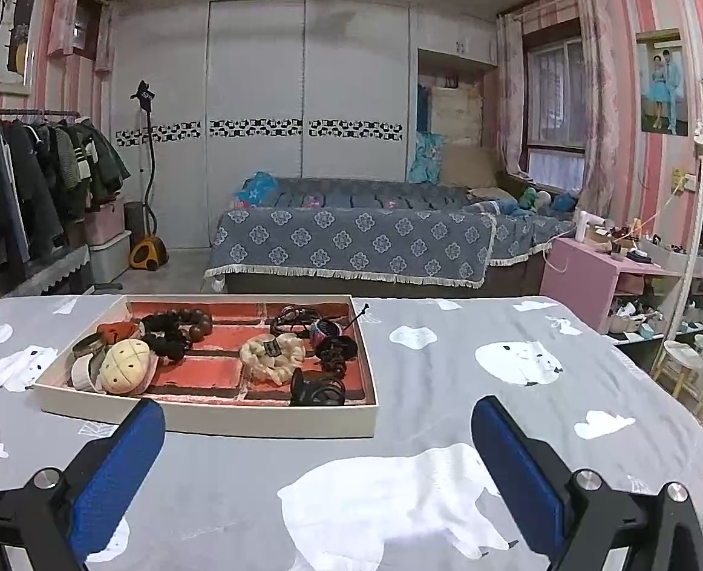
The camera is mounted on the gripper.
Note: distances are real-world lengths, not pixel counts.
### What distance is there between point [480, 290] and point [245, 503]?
about 178 cm

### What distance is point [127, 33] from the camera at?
about 258 cm

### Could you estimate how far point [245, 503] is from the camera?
about 22 cm

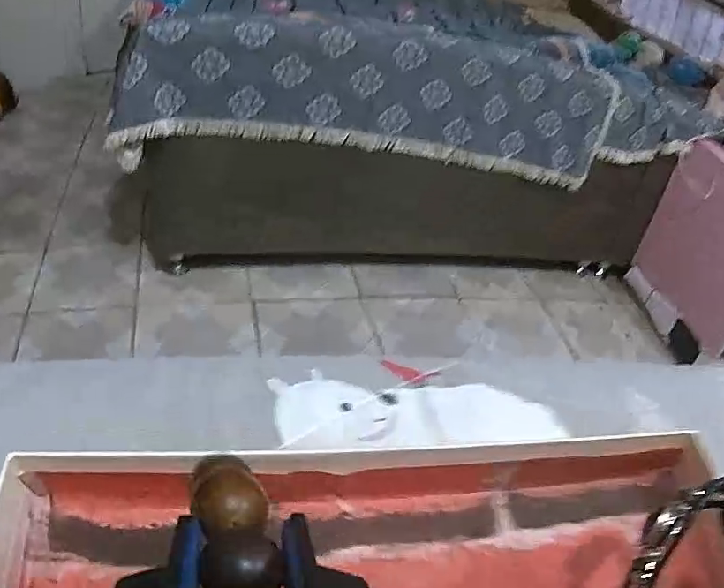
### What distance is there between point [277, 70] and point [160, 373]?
about 106 cm

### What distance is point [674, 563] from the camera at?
about 22 cm

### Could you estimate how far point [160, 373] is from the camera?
about 25 cm

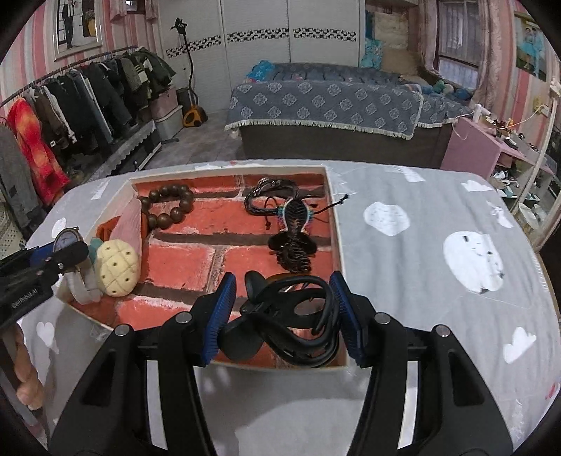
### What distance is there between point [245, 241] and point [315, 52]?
about 330 cm

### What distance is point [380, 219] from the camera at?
about 24 cm

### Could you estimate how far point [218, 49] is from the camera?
about 232 cm

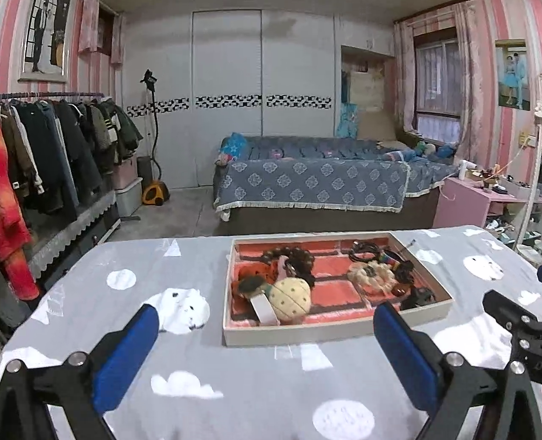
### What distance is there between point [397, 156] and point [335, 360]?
about 266 cm

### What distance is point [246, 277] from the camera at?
about 37 cm

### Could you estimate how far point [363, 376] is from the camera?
about 25 cm

